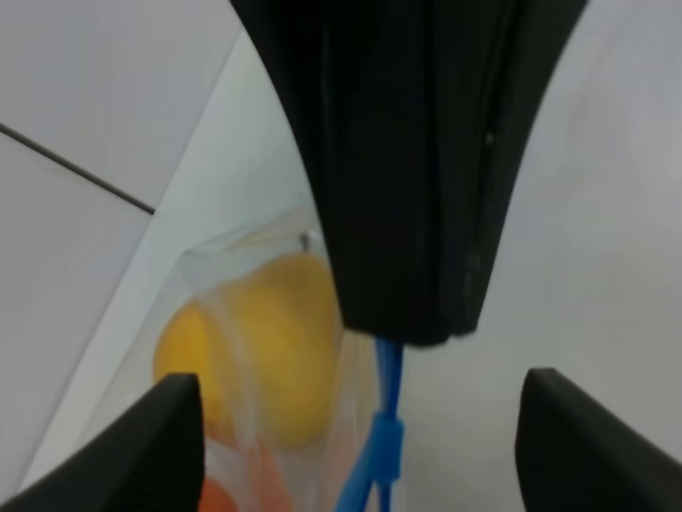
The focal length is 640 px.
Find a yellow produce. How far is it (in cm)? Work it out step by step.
Position in the image: (280, 325)
Edges: (160, 336), (335, 356)
Span in pixels = √((335 − 160)² + (356 − 336)²) = 176 px
Real span ≈ 7.2 cm
Depth = focal length × real span ÷ span in pixels = 640 × 7.2 ÷ 176 = 26.2 cm
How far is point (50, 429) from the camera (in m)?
0.467
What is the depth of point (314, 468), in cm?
28.2
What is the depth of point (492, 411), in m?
0.248
